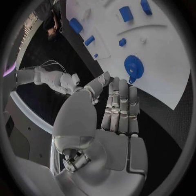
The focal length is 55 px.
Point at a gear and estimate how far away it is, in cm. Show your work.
Pixel: (133, 67)
Opposite edges: (129, 55), (138, 78)
Apparent size = √((138 − 129)² + (78 − 55)²) = 25 px
Real size ≈ 5.9 cm
Depth = focal length × real size / apparent size = 55 × 5.9 / 25 = 13.0 cm
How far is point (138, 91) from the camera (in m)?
0.197
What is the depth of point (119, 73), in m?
0.226
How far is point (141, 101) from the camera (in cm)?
21.5
